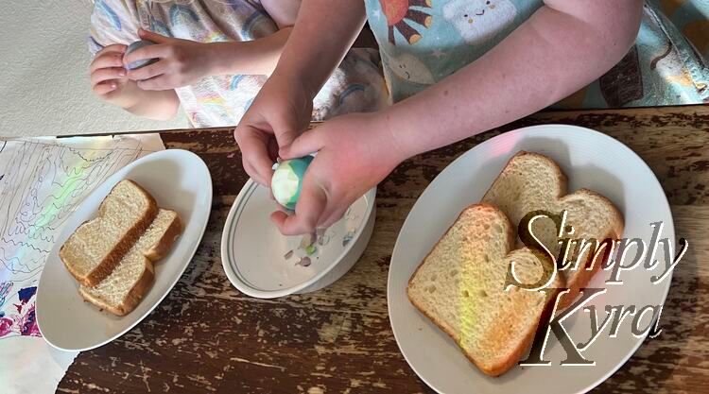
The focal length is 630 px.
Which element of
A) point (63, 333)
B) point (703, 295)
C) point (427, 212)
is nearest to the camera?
point (703, 295)

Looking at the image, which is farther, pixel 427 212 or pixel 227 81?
pixel 227 81

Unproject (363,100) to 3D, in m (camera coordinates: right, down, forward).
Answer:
(0.01, -0.15, 1.00)

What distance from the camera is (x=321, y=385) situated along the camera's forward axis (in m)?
0.57

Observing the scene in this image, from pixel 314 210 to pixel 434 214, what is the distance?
13cm

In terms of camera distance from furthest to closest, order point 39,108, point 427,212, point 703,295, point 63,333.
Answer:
point 39,108 > point 63,333 > point 427,212 > point 703,295

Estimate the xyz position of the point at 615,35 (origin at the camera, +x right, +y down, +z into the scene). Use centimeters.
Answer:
(20, -12, 48)

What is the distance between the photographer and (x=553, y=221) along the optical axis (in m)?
0.54

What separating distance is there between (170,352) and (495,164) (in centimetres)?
39

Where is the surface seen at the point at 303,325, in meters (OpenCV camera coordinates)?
(-0.05, 0.13, 0.62)

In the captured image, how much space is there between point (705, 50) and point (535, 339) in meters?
0.43

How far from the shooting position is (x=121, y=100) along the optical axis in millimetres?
1087

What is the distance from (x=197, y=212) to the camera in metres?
0.78

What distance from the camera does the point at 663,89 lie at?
684 mm

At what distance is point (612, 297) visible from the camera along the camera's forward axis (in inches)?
19.0

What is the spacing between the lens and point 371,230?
636mm

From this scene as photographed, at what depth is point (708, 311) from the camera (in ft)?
1.55

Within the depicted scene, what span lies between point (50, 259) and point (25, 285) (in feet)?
0.36

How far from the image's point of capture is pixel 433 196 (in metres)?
0.62

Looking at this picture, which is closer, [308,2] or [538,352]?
[538,352]

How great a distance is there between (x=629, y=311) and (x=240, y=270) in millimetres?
385

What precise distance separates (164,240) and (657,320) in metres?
0.54

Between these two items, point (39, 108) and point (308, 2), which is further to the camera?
point (39, 108)
